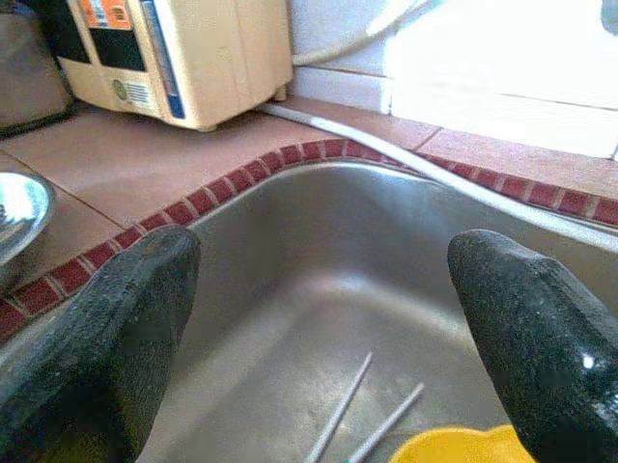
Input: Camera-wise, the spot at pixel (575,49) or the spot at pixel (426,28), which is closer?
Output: The spot at pixel (575,49)
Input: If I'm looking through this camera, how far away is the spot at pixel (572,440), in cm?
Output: 5.8cm
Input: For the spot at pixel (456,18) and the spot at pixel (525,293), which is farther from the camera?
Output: The spot at pixel (456,18)
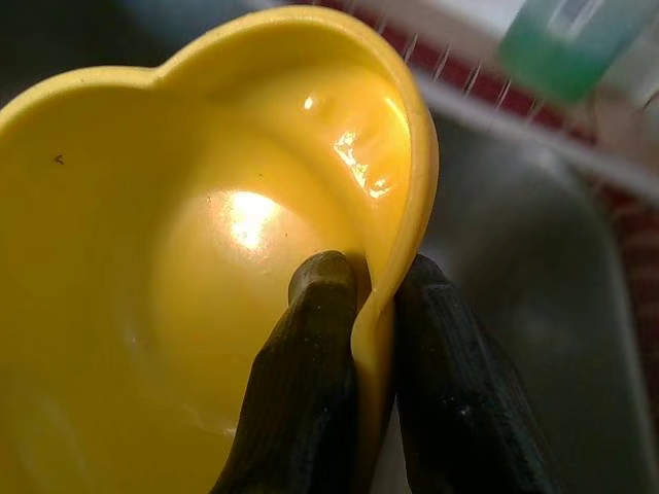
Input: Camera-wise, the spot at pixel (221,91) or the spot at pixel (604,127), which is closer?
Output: The spot at pixel (221,91)
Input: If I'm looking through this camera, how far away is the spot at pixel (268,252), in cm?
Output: 11.5cm
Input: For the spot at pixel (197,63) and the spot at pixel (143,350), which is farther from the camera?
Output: The spot at pixel (143,350)
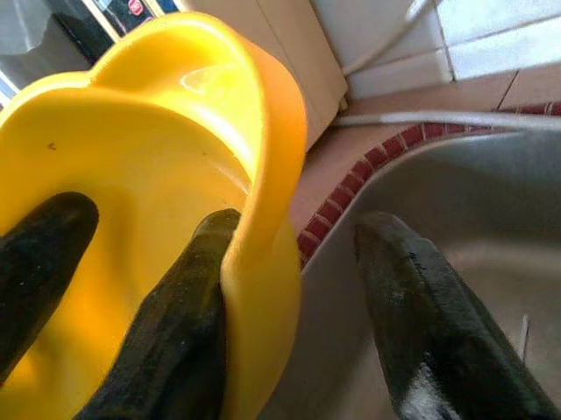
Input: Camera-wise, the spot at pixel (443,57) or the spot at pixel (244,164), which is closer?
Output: The spot at pixel (244,164)
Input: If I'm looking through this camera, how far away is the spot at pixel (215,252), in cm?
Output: 7.0cm
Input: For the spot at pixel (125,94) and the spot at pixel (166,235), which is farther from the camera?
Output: The spot at pixel (166,235)
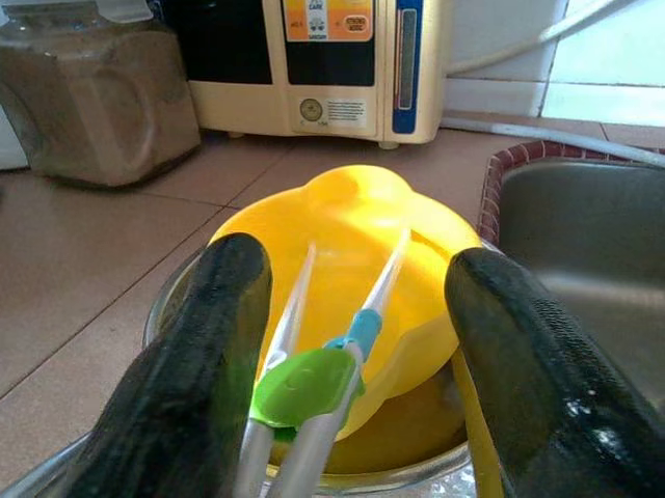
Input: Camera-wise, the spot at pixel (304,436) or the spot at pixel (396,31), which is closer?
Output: The spot at pixel (304,436)
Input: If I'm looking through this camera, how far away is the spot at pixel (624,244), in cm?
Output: 40.5cm
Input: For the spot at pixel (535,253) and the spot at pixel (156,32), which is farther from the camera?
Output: The spot at pixel (535,253)
